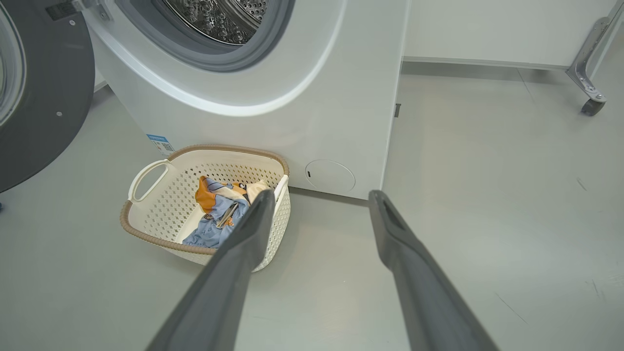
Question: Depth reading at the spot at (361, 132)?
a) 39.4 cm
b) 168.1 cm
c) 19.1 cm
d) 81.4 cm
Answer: a) 39.4 cm

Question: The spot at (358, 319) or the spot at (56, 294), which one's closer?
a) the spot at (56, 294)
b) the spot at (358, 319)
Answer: b) the spot at (358, 319)

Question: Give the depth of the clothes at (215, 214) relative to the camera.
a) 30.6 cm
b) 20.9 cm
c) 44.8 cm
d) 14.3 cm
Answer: c) 44.8 cm

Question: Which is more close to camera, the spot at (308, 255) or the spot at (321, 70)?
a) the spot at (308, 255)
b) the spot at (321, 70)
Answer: b) the spot at (321, 70)

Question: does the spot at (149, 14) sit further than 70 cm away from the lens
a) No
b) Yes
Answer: a) No

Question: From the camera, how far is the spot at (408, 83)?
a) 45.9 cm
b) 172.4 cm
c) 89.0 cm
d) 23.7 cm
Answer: c) 89.0 cm

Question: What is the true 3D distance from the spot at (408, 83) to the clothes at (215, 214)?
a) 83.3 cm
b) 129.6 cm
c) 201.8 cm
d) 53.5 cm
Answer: a) 83.3 cm

